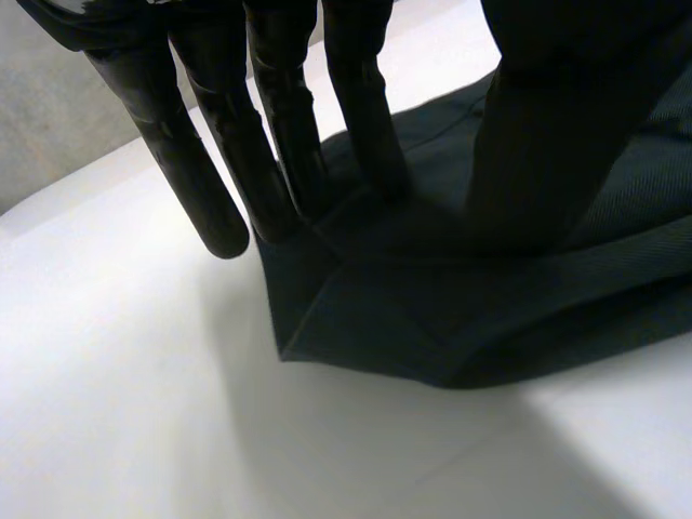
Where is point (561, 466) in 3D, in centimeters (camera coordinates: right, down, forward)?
(4.8, 4.6, 9.5)

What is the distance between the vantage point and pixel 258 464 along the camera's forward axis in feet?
0.40

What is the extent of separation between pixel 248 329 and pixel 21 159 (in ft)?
1.66

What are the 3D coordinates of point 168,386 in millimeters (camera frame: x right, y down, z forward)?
(-68, 47, 160)

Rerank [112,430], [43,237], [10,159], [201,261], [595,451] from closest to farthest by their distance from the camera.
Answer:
[595,451] → [112,430] → [201,261] → [43,237] → [10,159]

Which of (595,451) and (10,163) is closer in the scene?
(595,451)

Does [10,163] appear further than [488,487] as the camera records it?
Yes

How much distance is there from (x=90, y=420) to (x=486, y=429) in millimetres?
146

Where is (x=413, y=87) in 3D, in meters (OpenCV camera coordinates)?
(0.048, -0.128, 0.308)

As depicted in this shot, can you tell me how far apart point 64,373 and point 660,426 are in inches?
8.74

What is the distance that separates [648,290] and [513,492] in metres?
0.07

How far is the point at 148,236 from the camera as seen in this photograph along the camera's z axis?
27.6cm

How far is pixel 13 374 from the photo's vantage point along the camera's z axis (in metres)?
0.21

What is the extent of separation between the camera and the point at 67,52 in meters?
0.47

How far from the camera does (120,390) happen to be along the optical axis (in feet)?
0.55

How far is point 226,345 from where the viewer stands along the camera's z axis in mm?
165

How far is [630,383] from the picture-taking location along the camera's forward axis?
0.10 metres

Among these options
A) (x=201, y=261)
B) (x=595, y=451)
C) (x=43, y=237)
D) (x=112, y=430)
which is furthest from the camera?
(x=43, y=237)

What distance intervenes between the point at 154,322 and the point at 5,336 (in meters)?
0.12

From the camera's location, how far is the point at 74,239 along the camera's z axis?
32.9 centimetres

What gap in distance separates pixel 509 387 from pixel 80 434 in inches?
6.04

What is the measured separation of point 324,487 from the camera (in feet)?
0.36
